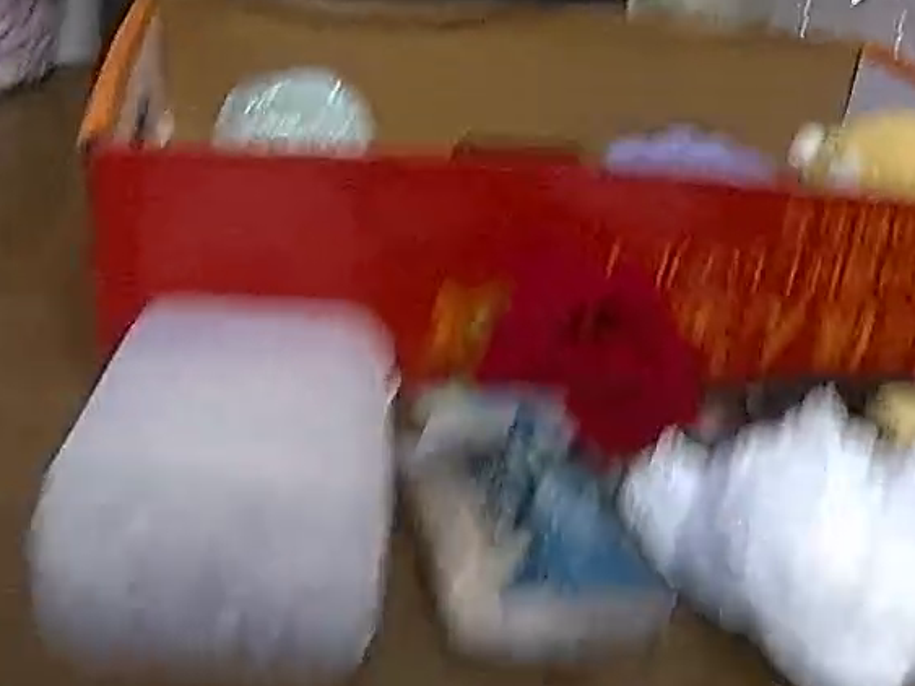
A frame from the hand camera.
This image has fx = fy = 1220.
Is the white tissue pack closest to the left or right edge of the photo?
left
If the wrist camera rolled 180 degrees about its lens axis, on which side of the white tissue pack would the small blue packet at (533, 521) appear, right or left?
left
